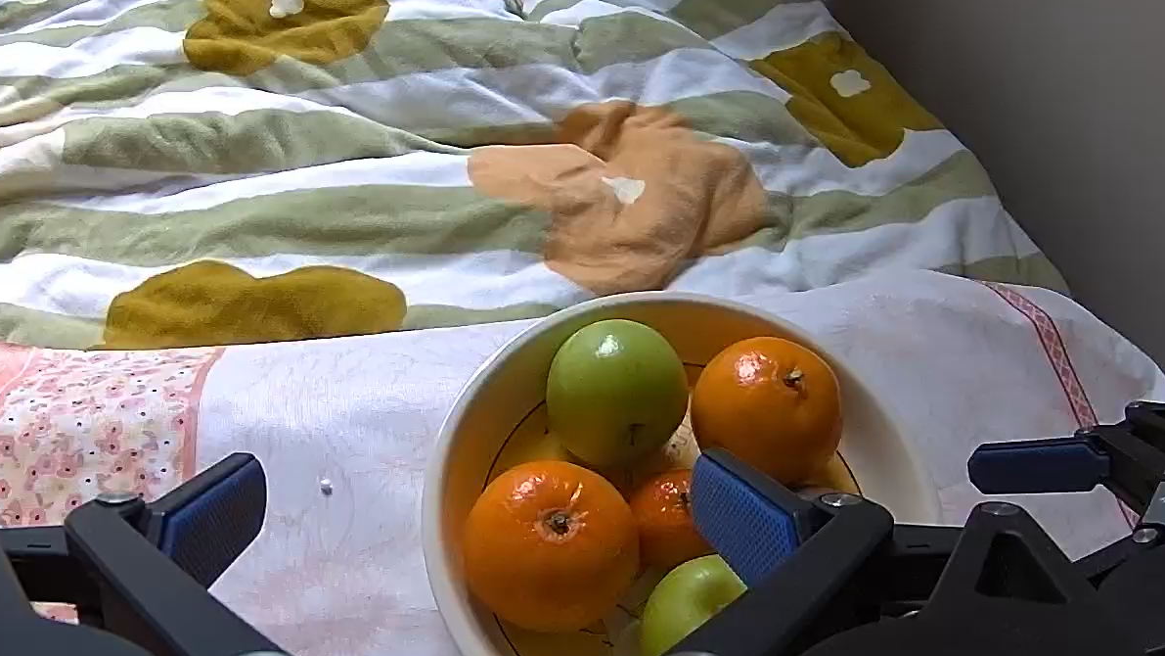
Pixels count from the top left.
### Treating the image as a 2D array with row 0 at the bottom, is the orange at pixel x=767, y=410 in a lower-numbered row than the small mandarin at pixel x=660, y=516?
No

### Which of the green apple or the small mandarin at pixel x=660, y=516 leaves more empty space between itself and the top of the image?
The small mandarin

